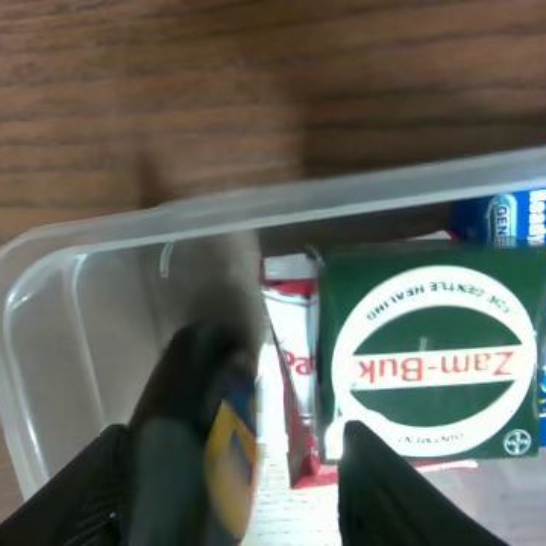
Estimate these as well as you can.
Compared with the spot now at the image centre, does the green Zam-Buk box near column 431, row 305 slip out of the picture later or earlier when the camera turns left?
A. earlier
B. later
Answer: A
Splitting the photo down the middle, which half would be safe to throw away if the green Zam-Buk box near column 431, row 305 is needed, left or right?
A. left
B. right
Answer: A
